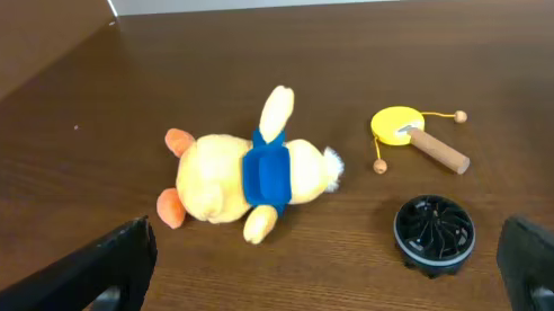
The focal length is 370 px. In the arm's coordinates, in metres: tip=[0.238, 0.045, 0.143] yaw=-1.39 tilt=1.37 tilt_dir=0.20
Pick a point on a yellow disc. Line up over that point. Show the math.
Yellow disc: at (393, 118)
Spot straight below the gripper: below the picture
Error right in the picture ≈ 0.046 m
Error up in the picture ≈ 0.214 m
Picture right, in the arm's axes = (cos(yaw), sin(yaw)) = (cos(-1.39), sin(-1.39)) = (0.180, -0.984)
Picture up, in the arm's axes = (-sin(yaw), cos(yaw)) = (0.984, 0.180)
Move = error right × picture right + error up × picture up = 0.046 × (0.180, -0.984) + 0.214 × (0.984, 0.180) = (0.219, -0.007) m
Target = tip + move = (0.238, 0.045) + (0.219, -0.007) = (0.457, 0.038) m
Length of the move = √(0.219² + (-0.007)²) = 0.219 m
Lined up before moving (within 0.02 m)? 0.219 ≥ 0.02, so no
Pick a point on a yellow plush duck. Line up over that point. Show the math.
Yellow plush duck: at (264, 174)
Spot straight below the gripper: below the picture
Error right in the picture ≈ -0.058 m
Error up in the picture ≈ 0.124 m
Picture right, in the arm's axes = (cos(yaw), sin(yaw)) = (cos(-1.39), sin(-1.39)) = (0.180, -0.984)
Picture up, in the arm's axes = (-sin(yaw), cos(yaw)) = (0.984, 0.180)
Move = error right × picture right + error up × picture up = -0.058 × (0.180, -0.984) + 0.124 × (0.984, 0.180) = (0.112, 0.079) m
Target = tip + move = (0.238, 0.045) + (0.112, 0.079) = (0.350, 0.124) m
Length of the move = √(0.112² + 0.079²) = 0.137 m
Lined up before moving (within 0.02 m)? 0.137 ≥ 0.02, so no
